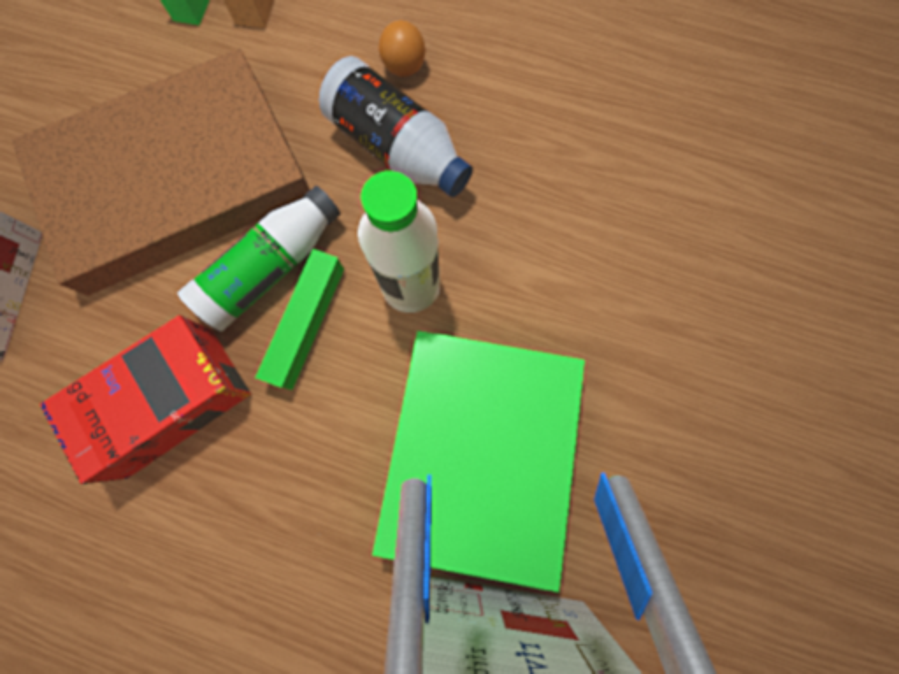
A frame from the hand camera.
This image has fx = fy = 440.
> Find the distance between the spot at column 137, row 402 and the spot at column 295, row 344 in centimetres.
11.1 cm
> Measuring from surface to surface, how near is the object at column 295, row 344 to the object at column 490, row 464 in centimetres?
8.3 cm
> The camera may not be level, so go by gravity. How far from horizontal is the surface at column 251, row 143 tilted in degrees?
0 deg
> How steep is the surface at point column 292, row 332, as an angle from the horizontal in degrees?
1 deg
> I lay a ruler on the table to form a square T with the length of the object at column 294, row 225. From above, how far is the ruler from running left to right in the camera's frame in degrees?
44 deg
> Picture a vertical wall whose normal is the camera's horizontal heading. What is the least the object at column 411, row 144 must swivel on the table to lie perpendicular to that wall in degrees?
49 deg
